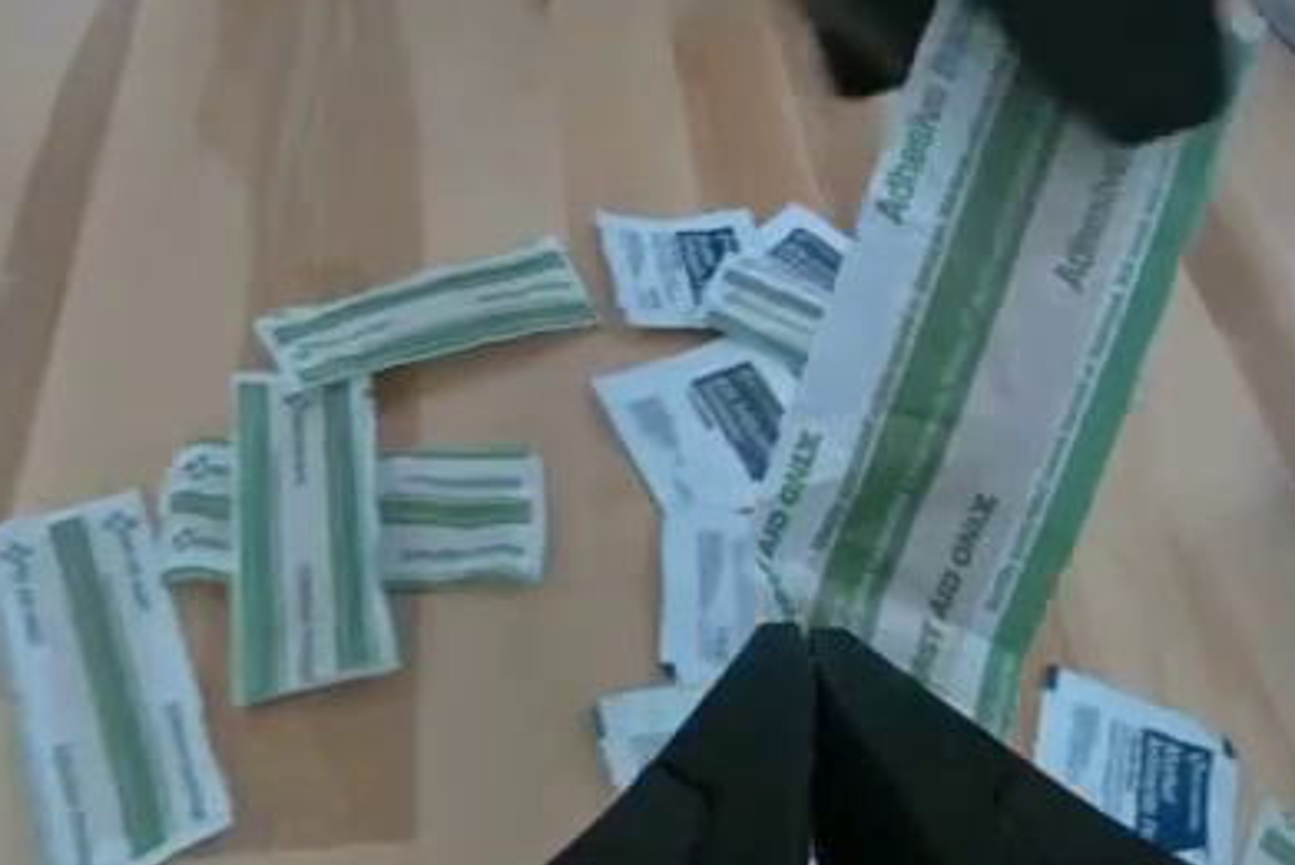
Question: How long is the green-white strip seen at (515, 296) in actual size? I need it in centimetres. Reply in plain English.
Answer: The overall length of the green-white strip seen at (515, 296) works out to 8.7 centimeters.

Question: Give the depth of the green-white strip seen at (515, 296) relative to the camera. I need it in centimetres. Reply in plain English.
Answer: Seen from the camera, the green-white strip seen at (515, 296) lies at a depth of 30.6 centimeters.

